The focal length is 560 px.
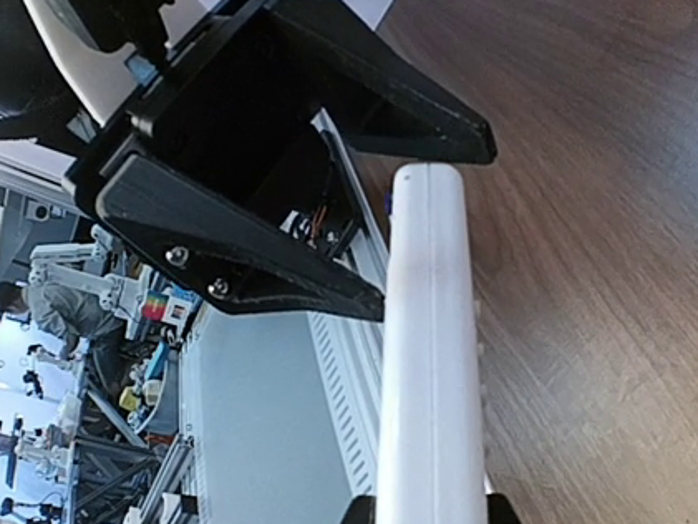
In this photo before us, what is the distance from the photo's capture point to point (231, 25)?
156 mm

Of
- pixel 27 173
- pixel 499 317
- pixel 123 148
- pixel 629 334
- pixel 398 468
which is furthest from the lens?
pixel 27 173

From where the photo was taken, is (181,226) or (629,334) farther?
(629,334)

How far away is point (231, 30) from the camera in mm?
154

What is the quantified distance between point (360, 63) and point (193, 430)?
805mm

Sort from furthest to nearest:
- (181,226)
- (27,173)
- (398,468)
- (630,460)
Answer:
(27,173) → (630,460) → (181,226) → (398,468)

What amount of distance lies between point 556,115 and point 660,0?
10.0 cm

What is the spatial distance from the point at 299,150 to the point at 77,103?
0.10 m

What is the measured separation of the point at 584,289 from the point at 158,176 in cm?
22.6

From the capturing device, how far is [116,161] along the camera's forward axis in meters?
0.15

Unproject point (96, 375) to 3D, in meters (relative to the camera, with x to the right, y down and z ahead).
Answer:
(-1.640, 0.745, 3.368)

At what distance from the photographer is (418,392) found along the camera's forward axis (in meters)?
0.09

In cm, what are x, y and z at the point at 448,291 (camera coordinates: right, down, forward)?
(1.7, 0.5, 9.8)

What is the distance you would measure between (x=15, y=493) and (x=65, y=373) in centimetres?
90.2

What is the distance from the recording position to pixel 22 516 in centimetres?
302.3

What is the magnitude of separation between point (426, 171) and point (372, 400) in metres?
0.33

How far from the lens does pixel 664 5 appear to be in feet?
0.88

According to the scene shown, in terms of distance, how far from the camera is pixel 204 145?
6.36 inches

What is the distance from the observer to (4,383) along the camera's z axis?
3285 mm

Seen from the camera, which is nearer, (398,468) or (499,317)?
(398,468)

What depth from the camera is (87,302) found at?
10.395ft

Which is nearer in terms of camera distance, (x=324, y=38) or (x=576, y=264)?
(x=324, y=38)

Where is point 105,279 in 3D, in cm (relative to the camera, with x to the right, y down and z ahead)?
(-63.9, 5.3, 138.5)
